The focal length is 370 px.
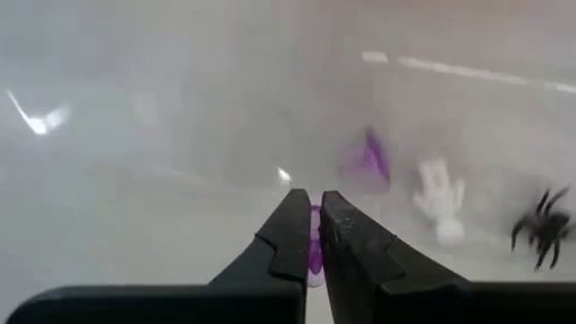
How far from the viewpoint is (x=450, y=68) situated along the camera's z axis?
15.4 centimetres

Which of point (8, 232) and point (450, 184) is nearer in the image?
point (450, 184)

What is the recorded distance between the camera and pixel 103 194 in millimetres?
182

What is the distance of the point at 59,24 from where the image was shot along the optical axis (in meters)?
0.170

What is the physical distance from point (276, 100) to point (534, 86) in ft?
0.355

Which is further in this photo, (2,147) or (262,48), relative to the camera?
(2,147)

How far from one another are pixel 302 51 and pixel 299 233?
0.103 metres

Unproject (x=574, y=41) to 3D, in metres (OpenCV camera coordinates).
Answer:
(0.115, -0.049, 0.147)

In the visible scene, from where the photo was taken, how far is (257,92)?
0.164 metres

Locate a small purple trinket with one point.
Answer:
(315, 255)

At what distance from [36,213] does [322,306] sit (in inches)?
5.98

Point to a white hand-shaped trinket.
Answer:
(439, 192)

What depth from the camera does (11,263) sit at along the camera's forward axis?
0.641 ft

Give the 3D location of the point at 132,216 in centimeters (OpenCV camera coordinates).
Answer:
(-7.6, 2.7, 18.2)

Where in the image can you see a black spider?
(546, 225)

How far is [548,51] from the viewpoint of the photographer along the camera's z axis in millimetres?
148

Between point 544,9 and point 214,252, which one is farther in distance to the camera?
point 214,252

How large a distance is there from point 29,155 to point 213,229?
101 mm

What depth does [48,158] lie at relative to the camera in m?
0.182

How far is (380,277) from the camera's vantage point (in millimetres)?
63
